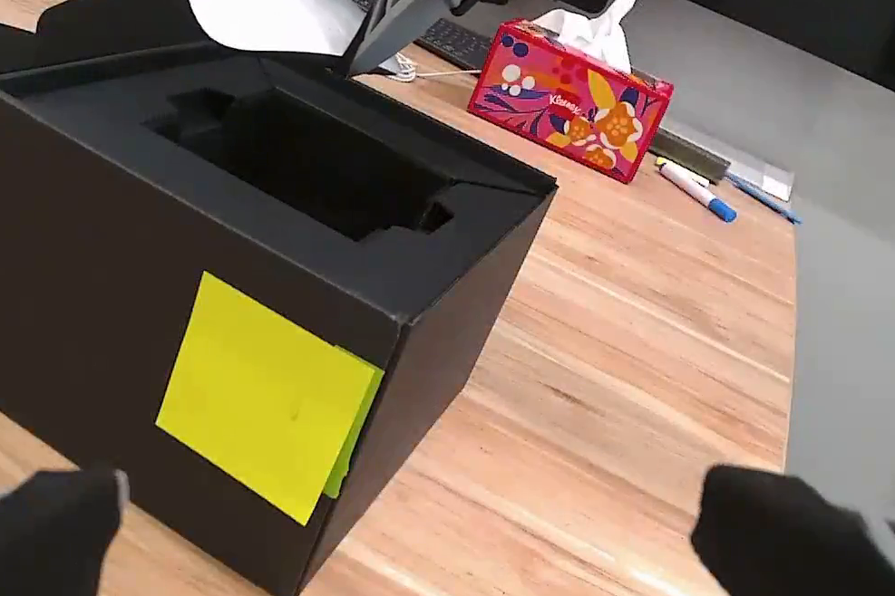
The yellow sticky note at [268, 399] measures 0.083 m across.
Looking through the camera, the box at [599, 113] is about 1.078 m away.
